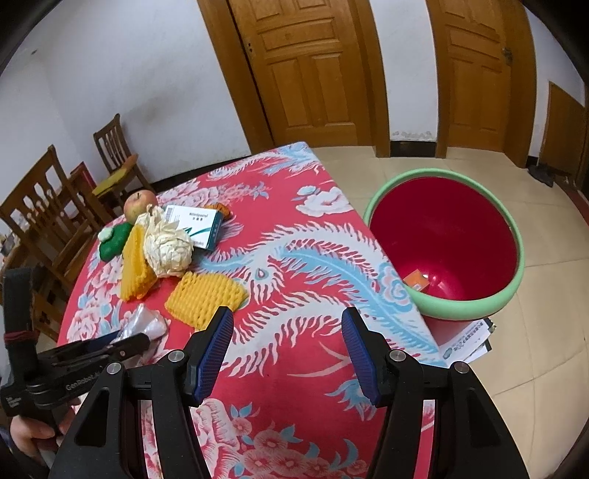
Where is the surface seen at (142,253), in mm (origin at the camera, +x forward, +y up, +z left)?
(231, -2, 174)

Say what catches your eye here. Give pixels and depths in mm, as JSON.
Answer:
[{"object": "doors", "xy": [305, 70], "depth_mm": 1203}]

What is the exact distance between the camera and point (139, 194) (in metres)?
0.34

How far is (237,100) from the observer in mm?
1234

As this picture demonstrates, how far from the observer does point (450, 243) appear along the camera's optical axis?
365mm

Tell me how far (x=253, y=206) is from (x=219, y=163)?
1.55 meters

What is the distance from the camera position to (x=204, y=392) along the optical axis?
2.63 inches

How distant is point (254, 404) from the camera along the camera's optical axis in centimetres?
14.3

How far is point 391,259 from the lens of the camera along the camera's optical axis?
432 millimetres

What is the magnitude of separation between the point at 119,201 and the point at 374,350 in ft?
6.16

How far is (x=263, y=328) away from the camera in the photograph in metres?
0.19

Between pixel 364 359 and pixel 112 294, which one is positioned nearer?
pixel 364 359

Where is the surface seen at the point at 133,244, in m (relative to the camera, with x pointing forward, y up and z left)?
(0.233, 0.009, 0.192)

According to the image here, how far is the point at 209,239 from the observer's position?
0.843ft

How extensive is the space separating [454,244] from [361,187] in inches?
36.38

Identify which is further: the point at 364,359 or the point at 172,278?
the point at 172,278

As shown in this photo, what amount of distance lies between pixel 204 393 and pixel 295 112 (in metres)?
1.79

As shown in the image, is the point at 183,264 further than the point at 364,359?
Yes
